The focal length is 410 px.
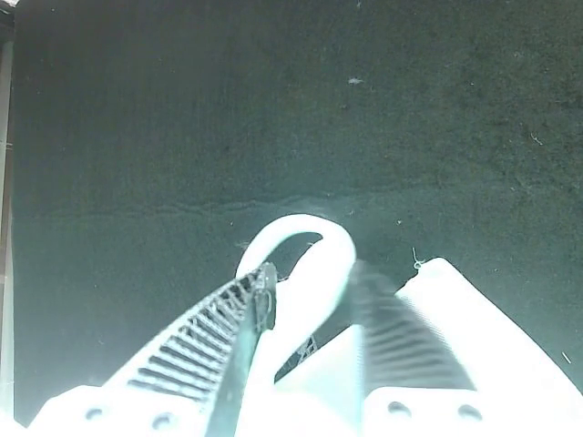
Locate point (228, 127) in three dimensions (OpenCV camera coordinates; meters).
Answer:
(-0.053, -0.077, 0.372)

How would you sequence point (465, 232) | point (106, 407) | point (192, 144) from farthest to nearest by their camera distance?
point (192, 144) > point (465, 232) > point (106, 407)

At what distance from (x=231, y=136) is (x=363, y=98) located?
0.124 m

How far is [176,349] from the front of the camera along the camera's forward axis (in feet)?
0.316

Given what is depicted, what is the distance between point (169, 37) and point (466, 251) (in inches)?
12.94

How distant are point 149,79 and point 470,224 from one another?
12.72 inches

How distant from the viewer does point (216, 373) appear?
0.091 m

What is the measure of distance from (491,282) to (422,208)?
0.203ft

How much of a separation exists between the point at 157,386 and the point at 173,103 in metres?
0.356

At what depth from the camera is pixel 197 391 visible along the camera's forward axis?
8.7 cm

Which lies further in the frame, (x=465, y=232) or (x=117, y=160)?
(x=117, y=160)

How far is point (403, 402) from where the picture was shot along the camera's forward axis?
0.078m

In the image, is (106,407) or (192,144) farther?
(192,144)

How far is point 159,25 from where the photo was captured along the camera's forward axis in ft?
1.316

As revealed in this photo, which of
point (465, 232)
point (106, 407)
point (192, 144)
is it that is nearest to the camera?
point (106, 407)

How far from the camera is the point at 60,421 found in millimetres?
74

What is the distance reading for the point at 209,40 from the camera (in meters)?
0.386

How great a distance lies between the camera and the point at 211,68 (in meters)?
0.386

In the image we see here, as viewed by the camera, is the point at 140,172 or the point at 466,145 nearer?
the point at 466,145

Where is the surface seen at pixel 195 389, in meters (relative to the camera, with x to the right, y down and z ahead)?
(-0.019, 0.037, 0.087)

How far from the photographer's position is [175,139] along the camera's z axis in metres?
0.398

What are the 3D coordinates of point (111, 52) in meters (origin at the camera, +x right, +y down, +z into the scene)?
(-0.176, -0.161, 0.418)

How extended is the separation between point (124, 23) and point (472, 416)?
447 mm
